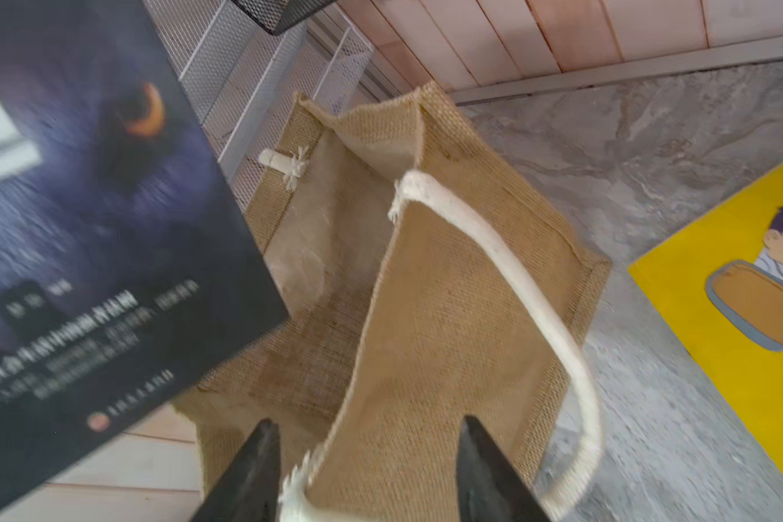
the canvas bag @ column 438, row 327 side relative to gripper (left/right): right
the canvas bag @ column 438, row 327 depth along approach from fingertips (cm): 11.3
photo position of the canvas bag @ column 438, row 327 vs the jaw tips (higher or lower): higher
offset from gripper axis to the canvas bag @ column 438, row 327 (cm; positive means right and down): 3.7, 6.4
